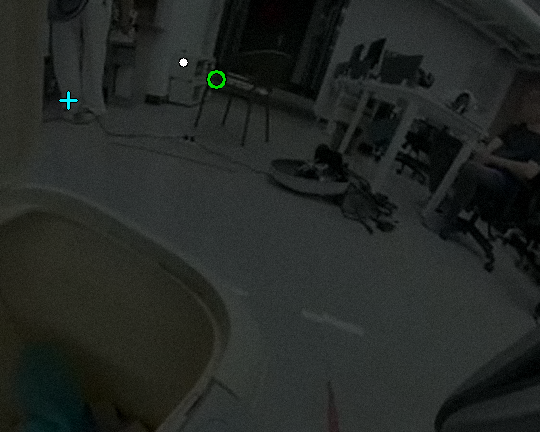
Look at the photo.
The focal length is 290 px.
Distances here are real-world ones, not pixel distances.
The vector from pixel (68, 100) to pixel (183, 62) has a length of 5ft.
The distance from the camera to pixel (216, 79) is 7ft.
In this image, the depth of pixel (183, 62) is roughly 9ft.
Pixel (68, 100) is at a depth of 6ft.
